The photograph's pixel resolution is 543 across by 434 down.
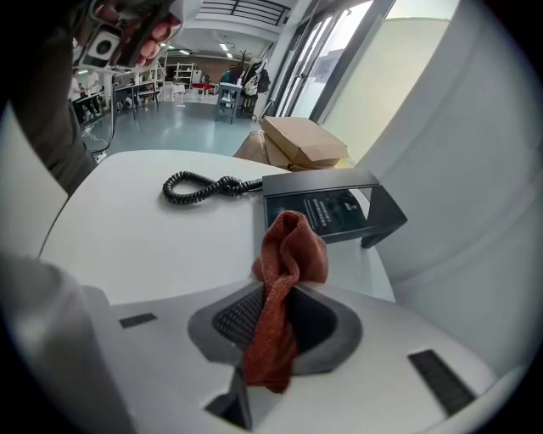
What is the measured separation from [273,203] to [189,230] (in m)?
0.106

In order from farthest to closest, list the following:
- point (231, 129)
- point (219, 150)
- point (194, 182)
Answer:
point (231, 129), point (219, 150), point (194, 182)

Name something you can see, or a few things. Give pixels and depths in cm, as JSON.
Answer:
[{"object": "red cloth", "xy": [288, 247], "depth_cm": 10.7}]

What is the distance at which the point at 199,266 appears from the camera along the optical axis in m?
0.111

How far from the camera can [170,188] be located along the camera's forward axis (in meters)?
0.138

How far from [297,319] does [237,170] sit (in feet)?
0.769

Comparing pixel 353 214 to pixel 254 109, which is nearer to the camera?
pixel 353 214

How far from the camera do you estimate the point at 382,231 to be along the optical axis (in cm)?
13.5

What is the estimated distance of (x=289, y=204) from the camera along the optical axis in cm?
15.8

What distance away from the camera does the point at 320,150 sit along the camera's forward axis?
12.07 inches

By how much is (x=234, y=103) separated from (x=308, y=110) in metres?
1.731

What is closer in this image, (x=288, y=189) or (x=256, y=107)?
(x=288, y=189)

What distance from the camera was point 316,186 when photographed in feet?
0.562

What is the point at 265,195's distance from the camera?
0.557 ft

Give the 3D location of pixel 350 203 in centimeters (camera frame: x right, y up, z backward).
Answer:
(10.1, 1.5, -15.1)

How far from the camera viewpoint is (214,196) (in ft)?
0.558

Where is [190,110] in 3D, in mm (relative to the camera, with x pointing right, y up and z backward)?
(-2022, 2572, -2275)
